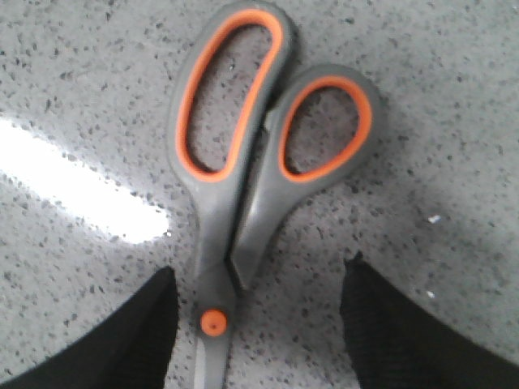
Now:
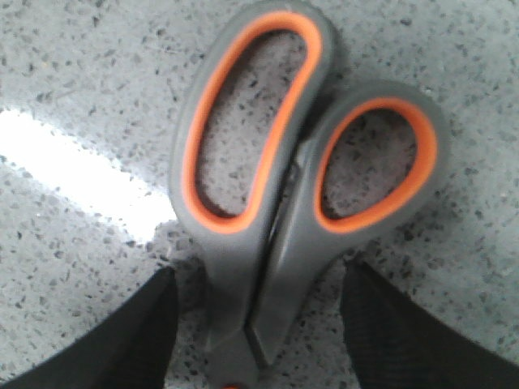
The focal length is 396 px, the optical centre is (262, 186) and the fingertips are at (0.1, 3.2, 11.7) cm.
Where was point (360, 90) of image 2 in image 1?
[314, 70]
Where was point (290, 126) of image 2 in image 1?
[260, 97]
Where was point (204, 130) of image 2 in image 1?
[193, 102]
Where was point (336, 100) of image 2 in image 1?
[296, 78]
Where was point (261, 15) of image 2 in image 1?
[237, 12]
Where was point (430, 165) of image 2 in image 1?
[367, 130]
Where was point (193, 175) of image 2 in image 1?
[184, 137]
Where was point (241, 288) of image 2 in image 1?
[221, 229]
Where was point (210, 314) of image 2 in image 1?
[197, 249]
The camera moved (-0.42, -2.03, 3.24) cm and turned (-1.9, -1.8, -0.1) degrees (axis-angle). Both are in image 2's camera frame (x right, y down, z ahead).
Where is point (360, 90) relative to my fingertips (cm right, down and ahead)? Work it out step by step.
In image 1: (314, 70)
Lens distortion: small
Without the rotation = (314, 70) rotated by (1.9, 1.8, 0.1) degrees = (328, 55)
Parallax in y = 55 - 90 = -35 px
Pixels from centre = 55 - 186 = -131 px
Depth = (focal length * move down - pixels from centre * move ahead) / parallax = (396 * (-2.03) - (-131) * 3.24) / (-35) = (-803.88 - (-424.44)) / (-35) = -379.44 / (-35) = 10.8 cm
Right of the camera = (x - centre x) * depth / focal length = (360 - 262) * 10.8 / 396 = 2.7 cm
Down from the camera = (y - centre y) * depth / focal length = (90 - 186) * 10.8 / 396 = -2.6 cm
Offset = (right, down, depth) - fingertips = (2.7, -2.6, 10.8) - (0.1, 3.2, 11.7) = (2.6, -5.8, -0.9) cm
Between the fingers? no
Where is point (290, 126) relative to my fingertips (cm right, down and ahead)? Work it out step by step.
In image 1: (260, 97)
Lens distortion: small
Without the rotation = (260, 97) rotated by (1.9, 1.8, 0.1) degrees = (273, 83)
Parallax in y = 83 - 126 = -43 px
Pixels from centre = 83 - 186 = -103 px
Depth = (focal length * move down - pixels from centre * move ahead) / parallax = (396 * (-2.03) - (-103) * 3.24) / (-43) = (-803.88 - (-333.72)) / (-43) = -470.16 / (-43) = 10.9 cm
Right of the camera = (x - centre x) * depth / focal length = (290 - 262) * 10.9 / 396 = 0.8 cm
Down from the camera = (y - centre y) * depth / focal length = (126 - 186) * 10.9 / 396 = -1.7 cm
Offset = (right, down, depth) - fingertips = (0.8, -1.7, 10.9) - (0.1, 3.2, 11.7) = (0.7, -4.9, -0.8) cm
Between the fingers? no
